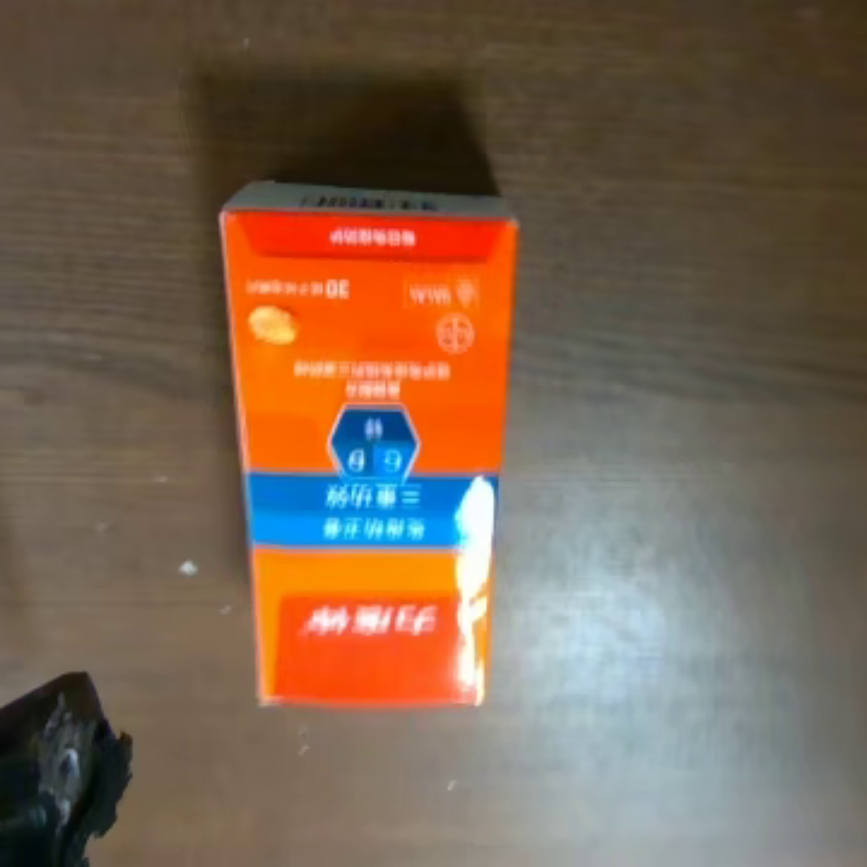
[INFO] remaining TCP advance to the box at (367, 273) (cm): 11
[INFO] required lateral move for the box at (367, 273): left
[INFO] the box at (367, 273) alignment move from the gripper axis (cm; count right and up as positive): -3, 3
